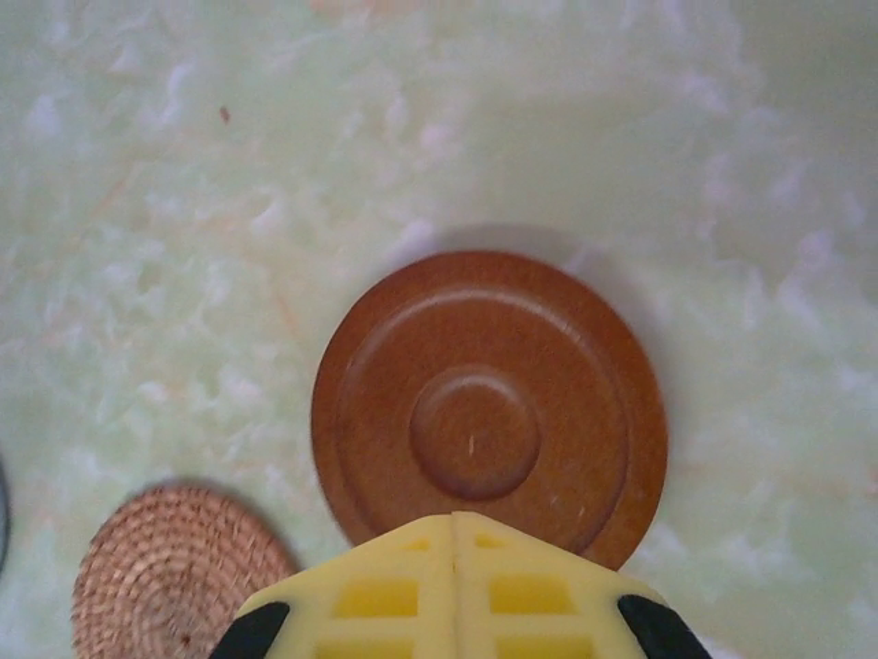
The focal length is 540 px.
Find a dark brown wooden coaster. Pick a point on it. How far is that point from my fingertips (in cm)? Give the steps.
Where the fingertips would meet: pixel (452, 539), depth ~ 9.3 cm
Dark brown wooden coaster: pixel (487, 412), depth ~ 16.2 cm
Ahead = object depth - fingertip depth = 16.2 - 9.3 = 6.9 cm
Right of the fingertips ~ 1.2 cm
Down from the fingertips ~ -1.2 cm
Distance = sqrt(ahead**2 + right**2 + down**2) = sqrt(6.9**2 + 1.2**2 + (-1.2)**2) = 7.1 cm
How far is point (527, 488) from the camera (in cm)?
15.6
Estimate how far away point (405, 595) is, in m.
0.07
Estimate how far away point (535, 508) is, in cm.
15.5
